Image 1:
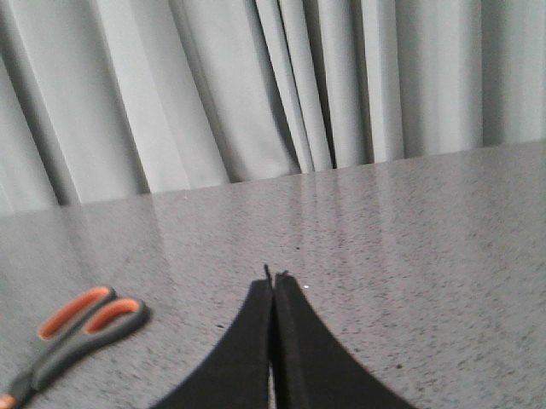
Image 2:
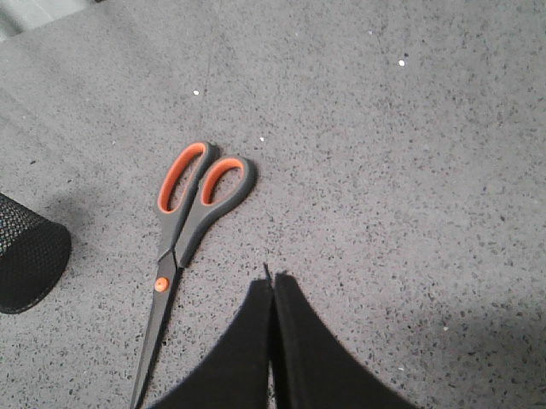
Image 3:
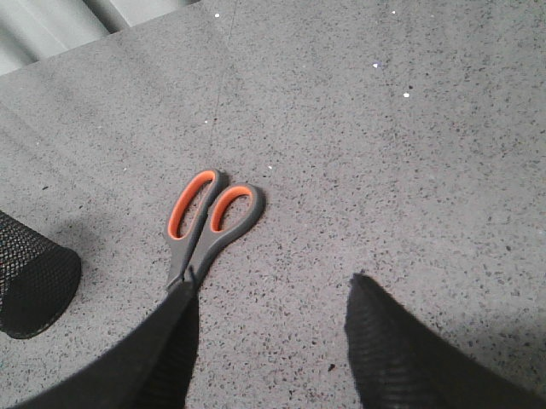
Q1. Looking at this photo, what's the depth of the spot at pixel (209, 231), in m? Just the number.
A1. 0.313

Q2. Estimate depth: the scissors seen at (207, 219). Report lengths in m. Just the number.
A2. 0.320

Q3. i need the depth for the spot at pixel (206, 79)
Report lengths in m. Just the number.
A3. 0.450

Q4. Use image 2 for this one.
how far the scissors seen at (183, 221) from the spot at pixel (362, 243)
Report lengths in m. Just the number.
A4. 0.133

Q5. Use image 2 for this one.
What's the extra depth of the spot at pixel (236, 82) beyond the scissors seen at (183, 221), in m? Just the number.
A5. 0.074

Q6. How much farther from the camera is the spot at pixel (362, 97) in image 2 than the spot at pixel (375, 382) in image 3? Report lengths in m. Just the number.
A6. 0.225

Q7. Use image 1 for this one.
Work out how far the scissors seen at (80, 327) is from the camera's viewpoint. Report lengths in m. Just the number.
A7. 0.315

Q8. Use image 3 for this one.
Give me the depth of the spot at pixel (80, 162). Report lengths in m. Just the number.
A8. 0.452

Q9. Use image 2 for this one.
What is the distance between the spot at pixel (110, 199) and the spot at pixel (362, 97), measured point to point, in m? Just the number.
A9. 0.228

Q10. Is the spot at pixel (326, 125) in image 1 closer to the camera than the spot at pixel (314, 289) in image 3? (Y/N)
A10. N

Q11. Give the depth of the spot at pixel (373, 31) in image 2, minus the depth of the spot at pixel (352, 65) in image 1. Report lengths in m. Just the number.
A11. -0.263

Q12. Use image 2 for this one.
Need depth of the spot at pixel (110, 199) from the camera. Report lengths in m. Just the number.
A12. 0.365

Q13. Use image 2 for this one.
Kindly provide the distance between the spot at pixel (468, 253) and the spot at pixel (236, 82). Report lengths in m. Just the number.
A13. 0.250

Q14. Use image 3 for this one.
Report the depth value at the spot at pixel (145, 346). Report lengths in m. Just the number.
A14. 0.080

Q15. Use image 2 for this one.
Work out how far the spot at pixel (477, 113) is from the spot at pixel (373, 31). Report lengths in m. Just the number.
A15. 0.125

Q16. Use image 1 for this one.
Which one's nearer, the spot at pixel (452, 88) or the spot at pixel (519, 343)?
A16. spot at pixel (519, 343)

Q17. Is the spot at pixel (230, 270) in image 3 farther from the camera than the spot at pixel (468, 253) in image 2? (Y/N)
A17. Y

